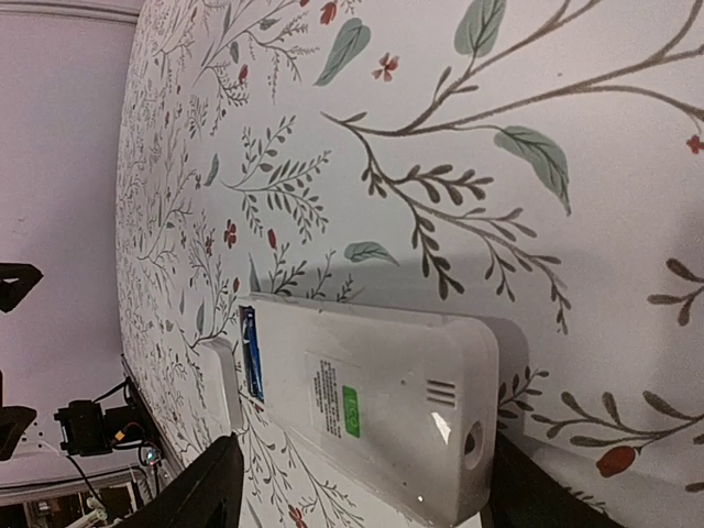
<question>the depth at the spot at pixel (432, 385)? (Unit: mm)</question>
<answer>77 millimeters from the camera.</answer>
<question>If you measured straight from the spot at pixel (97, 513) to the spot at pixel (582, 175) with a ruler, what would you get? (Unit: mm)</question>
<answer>Straight line: 1574 millimeters.</answer>
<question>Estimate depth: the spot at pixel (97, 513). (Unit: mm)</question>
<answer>About 912 millimeters.</answer>
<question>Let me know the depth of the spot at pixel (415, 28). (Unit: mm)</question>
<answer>Maybe 104 millimeters.</answer>
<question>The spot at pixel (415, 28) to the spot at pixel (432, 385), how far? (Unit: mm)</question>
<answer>My estimate is 106 millimeters.</answer>
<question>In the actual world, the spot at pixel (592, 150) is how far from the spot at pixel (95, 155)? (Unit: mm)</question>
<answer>Approximately 800 millimeters.</answer>
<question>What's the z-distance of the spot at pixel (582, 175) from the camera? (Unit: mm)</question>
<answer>It's about 74 millimeters away.</answer>
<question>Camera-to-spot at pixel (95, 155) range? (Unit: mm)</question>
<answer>603 millimeters, roughly.</answer>
